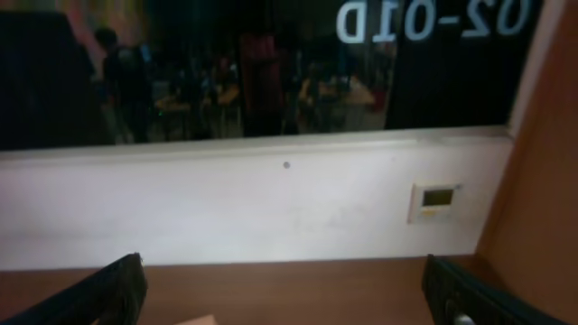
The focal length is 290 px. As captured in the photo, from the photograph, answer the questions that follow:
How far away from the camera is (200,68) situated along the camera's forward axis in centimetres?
70.6

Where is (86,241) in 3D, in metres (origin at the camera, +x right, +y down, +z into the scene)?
(-0.611, 0.245, 0.887)

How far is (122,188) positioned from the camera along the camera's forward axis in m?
0.801

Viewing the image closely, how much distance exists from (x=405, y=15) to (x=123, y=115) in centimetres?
72.9

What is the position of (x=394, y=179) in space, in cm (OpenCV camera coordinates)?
(28.9, 4.8, 78.3)

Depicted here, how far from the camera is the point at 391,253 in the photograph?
35.16 inches

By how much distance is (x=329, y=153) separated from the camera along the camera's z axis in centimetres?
75.2

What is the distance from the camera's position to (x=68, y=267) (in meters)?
0.929

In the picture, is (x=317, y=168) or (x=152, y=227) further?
(x=152, y=227)

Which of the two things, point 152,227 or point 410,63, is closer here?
point 410,63

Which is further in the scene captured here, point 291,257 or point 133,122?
point 291,257

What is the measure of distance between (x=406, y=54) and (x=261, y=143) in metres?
0.414

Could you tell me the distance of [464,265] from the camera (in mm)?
855

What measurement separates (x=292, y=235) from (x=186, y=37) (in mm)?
595

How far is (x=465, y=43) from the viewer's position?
680 millimetres

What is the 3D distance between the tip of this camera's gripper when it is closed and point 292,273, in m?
0.826

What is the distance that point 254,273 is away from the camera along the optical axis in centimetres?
87.3

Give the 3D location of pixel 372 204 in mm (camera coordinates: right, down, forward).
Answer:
(241, 120, 819)

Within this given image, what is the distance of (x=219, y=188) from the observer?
0.798m

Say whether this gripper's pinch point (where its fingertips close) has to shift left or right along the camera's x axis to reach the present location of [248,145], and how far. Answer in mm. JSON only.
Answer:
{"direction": "left", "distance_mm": 97}

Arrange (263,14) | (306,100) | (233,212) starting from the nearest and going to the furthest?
(263,14) → (306,100) → (233,212)

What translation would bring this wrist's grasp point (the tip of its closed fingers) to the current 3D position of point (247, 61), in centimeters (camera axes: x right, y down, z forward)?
(-9.2, -27.3, 60.5)

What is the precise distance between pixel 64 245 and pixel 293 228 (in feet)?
2.324

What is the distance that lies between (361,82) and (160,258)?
2.592 ft

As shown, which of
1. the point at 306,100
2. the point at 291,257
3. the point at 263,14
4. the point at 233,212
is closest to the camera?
the point at 263,14

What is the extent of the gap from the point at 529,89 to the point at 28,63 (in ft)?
3.939

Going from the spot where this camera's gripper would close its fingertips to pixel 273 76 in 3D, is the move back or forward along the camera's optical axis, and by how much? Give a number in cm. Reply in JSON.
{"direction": "forward", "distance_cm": 62.0}
